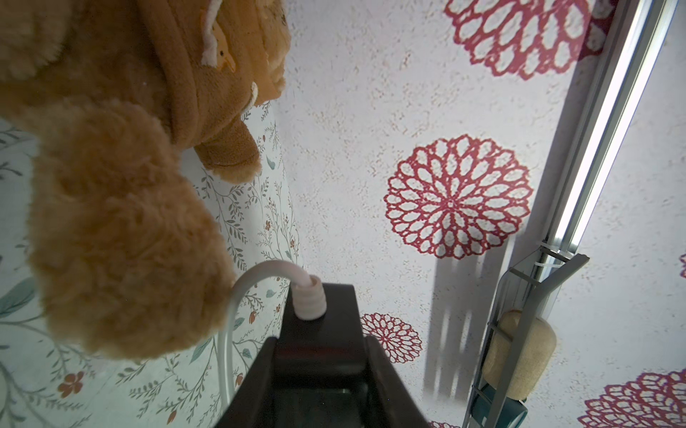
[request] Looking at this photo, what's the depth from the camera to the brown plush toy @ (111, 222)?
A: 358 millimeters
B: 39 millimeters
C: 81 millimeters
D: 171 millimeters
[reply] C: 81 millimeters
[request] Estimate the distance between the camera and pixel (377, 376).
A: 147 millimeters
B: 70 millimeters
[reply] B: 70 millimeters
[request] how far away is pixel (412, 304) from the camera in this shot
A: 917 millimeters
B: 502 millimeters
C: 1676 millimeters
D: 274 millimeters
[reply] B: 502 millimeters
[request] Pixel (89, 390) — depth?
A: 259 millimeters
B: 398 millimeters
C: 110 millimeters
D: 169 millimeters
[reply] D: 169 millimeters
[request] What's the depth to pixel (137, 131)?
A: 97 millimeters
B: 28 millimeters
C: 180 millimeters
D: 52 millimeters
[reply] A: 97 millimeters
